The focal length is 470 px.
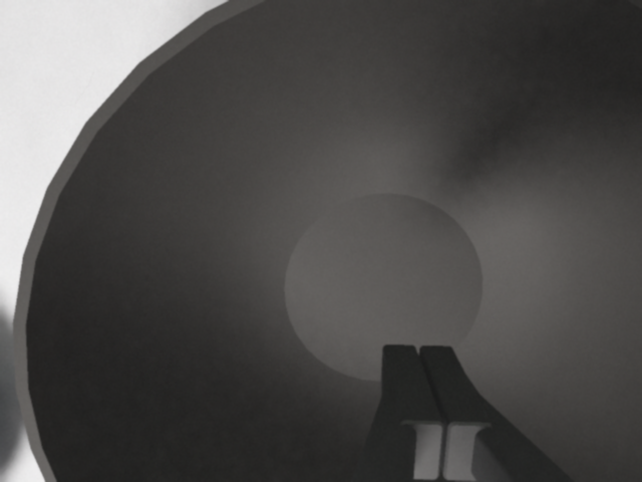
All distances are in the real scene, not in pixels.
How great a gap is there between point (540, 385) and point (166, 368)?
140mm

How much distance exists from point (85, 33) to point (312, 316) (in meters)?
0.136

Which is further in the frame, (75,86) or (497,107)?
(75,86)

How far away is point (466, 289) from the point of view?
187 mm

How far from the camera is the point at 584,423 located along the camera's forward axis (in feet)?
0.549

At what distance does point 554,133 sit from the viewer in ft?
0.477

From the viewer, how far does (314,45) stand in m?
0.123

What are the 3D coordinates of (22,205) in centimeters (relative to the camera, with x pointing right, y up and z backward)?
(-11.9, 1.4, -18.5)

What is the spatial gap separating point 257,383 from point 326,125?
0.342 feet

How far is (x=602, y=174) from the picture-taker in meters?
0.146

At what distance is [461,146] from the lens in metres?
0.163

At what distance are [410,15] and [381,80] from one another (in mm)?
29

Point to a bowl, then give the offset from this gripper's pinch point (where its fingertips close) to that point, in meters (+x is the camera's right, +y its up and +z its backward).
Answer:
[342,240], offset (-0.018, 0.035, -0.054)

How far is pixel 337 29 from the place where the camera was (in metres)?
0.118

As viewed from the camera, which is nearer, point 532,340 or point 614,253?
point 614,253

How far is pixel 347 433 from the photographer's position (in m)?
0.193

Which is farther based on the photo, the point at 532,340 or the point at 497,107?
the point at 532,340

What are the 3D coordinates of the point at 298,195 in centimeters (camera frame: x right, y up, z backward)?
(-0.8, 1.7, -17.5)
